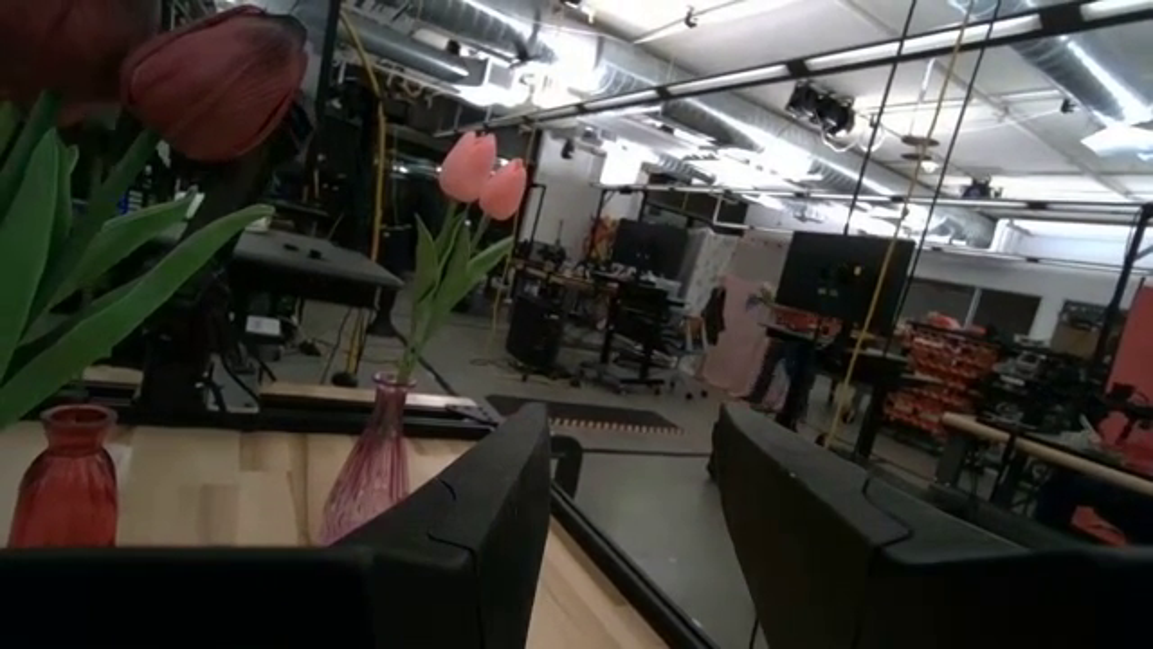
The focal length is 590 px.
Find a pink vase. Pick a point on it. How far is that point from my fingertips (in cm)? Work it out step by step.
Where the fingertips would meet: pixel (638, 427), depth ≈ 10.9 cm
Pink vase: pixel (370, 487), depth ≈ 45.9 cm
Ahead = object depth - fingertip depth = 45.9 - 10.9 = 35.0 cm
Right of the fingertips ≈ -17.7 cm
Down from the fingertips ≈ 10.8 cm
Straight-line distance = sqrt(ahead^2 + right^2 + down^2) = sqrt(35.0^2 + (-17.7)^2 + 10.8^2) = 40.7 cm
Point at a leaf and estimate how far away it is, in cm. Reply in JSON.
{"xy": [90, 339], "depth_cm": 16.0}
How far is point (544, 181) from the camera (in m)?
5.251
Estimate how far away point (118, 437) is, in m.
0.549
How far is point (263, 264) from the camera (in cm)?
96.7
